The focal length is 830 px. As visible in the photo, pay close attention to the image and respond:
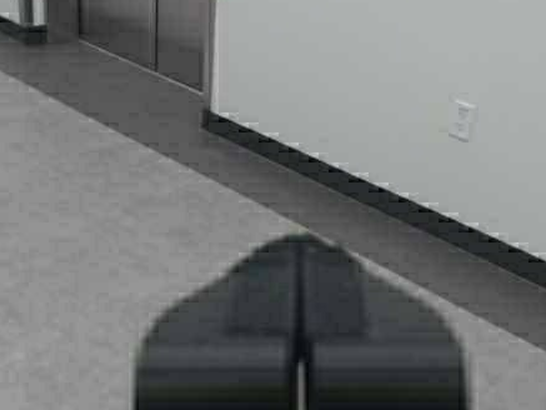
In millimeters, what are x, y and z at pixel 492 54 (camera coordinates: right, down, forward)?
(620, -426, 2316)

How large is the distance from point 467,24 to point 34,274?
1.377m

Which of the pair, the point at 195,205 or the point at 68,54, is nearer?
the point at 195,205

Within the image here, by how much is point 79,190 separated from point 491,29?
133.9 centimetres

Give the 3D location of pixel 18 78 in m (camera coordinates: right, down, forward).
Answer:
(-1.045, -0.521, 3.446)

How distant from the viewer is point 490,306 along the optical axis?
2.258m

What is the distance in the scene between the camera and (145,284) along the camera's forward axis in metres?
2.183

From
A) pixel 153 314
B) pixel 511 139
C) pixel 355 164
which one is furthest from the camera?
pixel 355 164

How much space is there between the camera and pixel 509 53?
7.485 feet

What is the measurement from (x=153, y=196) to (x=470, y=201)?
99.0 centimetres

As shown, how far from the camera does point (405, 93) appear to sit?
2539 millimetres

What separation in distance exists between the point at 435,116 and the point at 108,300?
3.654 feet

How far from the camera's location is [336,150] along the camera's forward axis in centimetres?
278.1

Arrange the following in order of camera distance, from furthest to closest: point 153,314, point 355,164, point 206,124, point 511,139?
1. point 206,124
2. point 355,164
3. point 511,139
4. point 153,314

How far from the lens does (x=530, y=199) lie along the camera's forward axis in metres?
2.359

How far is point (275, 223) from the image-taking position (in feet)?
8.396

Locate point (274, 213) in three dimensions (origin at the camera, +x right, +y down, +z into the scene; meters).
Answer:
(0.003, 0.026, 2.616)

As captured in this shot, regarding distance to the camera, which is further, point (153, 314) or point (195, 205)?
point (195, 205)

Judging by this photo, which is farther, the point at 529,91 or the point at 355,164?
the point at 355,164

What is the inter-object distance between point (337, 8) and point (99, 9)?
5.097 ft

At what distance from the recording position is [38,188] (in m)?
2.611

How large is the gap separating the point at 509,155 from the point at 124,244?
1.133 m

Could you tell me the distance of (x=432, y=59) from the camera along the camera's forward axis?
2445mm
